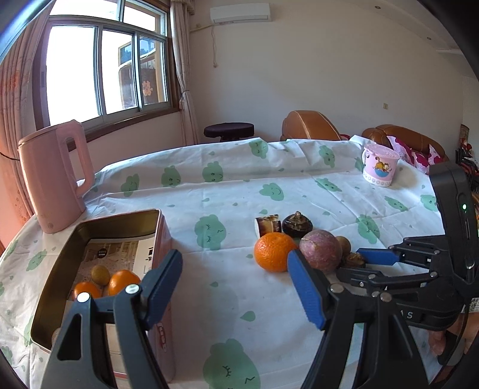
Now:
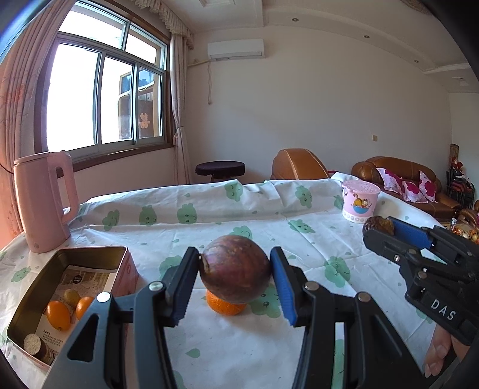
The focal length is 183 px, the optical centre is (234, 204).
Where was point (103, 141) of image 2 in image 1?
[108, 112]
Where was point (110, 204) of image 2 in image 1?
[128, 169]
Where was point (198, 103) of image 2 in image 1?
[203, 67]
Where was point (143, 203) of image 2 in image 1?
[164, 164]
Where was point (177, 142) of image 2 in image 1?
[184, 106]
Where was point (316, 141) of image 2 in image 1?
[326, 104]
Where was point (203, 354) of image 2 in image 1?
[258, 315]
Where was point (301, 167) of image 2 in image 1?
[314, 129]
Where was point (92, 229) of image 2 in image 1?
[110, 198]
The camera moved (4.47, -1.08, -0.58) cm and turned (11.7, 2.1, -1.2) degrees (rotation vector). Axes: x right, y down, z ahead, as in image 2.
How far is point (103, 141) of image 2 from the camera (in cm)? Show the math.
In image 1: (108, 112)
Lens distortion: too large to triangulate
Depth ≈ 119.3 cm
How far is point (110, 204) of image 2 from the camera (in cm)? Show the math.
In image 1: (128, 169)
Lens distortion: too large to triangulate
Depth ≈ 37.3 cm
